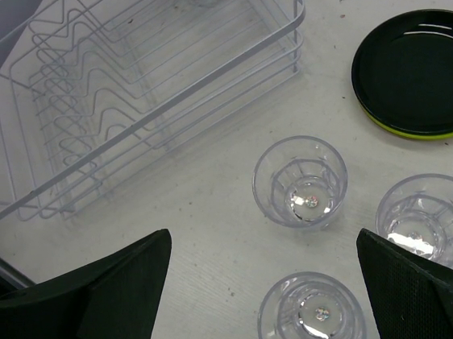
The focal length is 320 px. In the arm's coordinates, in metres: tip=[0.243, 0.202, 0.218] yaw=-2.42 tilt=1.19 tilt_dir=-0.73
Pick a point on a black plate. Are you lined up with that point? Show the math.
Black plate: at (427, 69)
Going straight down, the gripper lands at: (315, 262)
Gap right in the picture ≈ 0.131 m
Gap up in the picture ≈ 0.198 m
Picture right, in the arm's axes = (cos(yaw), sin(yaw)) = (cos(-2.42), sin(-2.42)) = (-0.751, -0.661)
Picture up, in the arm's axes = (-sin(yaw), cos(yaw)) = (0.661, -0.751)
Move = gap right × picture right + gap up × picture up = 0.131 × (-0.751, -0.661) + 0.198 × (0.661, -0.751) = (0.032, -0.235) m
Goal = tip + move = (0.243, 0.202) + (0.032, -0.235) = (0.275, -0.033) m
Length of the move = √(0.032² + (-0.235)²) = 0.237 m
Lined up (within 0.02 m)? 0.237 ≥ 0.02, so no
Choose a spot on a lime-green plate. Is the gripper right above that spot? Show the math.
Lime-green plate: at (451, 132)
Going straight down, the gripper lands at: (315, 262)
Gap right in the picture ≈ 0.142 m
Gap up in the picture ≈ 0.119 m
Picture right, in the arm's axes = (cos(yaw), sin(yaw)) = (cos(-2.42), sin(-2.42)) = (-0.751, -0.661)
Picture up, in the arm's axes = (-sin(yaw), cos(yaw)) = (0.661, -0.751)
Move = gap right × picture right + gap up × picture up = 0.142 × (-0.751, -0.661) + 0.119 × (0.661, -0.751) = (-0.028, -0.183) m
Goal = tip + move = (0.243, 0.202) + (-0.028, -0.183) = (0.215, 0.019) m
Length of the move = √((-0.028)² + (-0.183)²) = 0.185 m
Lined up (within 0.02 m)? 0.185 ≥ 0.02, so no
